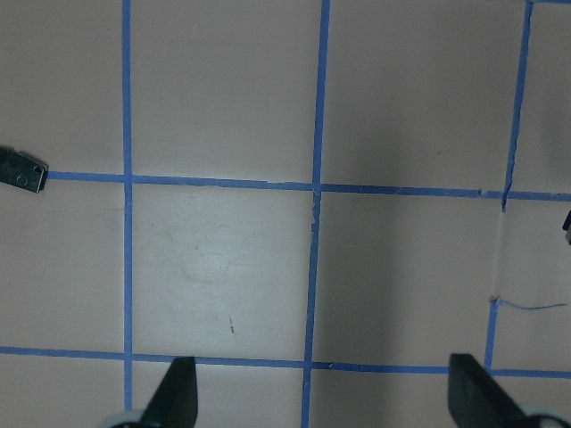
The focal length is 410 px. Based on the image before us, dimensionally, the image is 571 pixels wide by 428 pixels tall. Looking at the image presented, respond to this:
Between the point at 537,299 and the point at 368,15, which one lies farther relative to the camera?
the point at 537,299

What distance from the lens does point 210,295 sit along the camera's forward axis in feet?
1.777

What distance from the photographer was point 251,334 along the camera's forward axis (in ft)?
1.798

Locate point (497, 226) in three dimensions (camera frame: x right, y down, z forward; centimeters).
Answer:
(26.8, 1.3, 52.9)

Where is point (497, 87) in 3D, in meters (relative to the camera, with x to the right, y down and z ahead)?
(0.257, -0.157, 0.508)

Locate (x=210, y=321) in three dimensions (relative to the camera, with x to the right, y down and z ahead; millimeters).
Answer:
(-103, 140, 546)

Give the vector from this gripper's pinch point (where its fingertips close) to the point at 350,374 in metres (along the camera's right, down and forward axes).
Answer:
(0.071, 0.156, 0.394)

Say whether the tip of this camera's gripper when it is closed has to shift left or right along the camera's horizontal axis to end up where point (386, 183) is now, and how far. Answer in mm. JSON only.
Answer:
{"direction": "right", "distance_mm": 112}

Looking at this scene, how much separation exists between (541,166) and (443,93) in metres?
0.155

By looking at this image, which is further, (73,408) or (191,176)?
(73,408)

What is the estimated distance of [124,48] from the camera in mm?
503

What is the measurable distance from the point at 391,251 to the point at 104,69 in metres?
0.424

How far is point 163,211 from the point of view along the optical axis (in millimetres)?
528

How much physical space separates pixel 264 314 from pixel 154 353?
0.515 feet

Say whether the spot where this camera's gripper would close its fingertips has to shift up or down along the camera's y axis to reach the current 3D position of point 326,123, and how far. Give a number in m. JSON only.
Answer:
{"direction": "up", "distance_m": 0.172}

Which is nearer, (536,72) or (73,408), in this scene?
(536,72)

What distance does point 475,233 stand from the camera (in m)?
0.530

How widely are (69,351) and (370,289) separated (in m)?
0.410

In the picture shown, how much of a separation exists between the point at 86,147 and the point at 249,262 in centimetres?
25.0

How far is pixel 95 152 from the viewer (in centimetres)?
51.9

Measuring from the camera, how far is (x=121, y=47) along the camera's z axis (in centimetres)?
50.3

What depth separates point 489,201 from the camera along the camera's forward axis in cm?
52.5

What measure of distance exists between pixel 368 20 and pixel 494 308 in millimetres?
401

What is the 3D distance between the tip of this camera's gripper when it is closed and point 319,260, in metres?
0.376

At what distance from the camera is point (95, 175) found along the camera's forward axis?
20.58 inches
